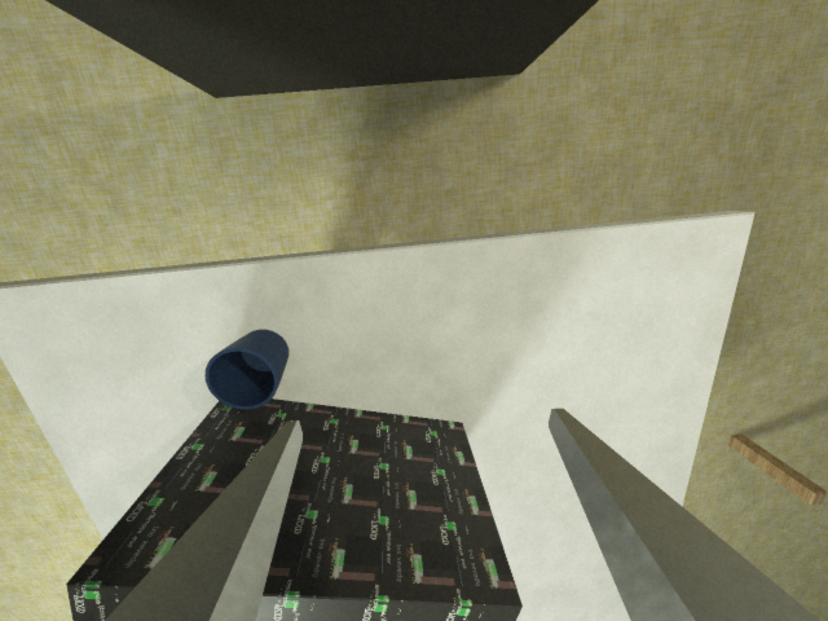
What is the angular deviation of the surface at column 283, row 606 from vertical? About 90°
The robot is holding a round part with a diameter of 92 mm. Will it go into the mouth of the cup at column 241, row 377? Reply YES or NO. NO
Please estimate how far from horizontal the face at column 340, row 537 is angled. About 90°
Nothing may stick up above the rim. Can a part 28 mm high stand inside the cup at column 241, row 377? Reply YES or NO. YES
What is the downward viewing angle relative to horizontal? About 71°
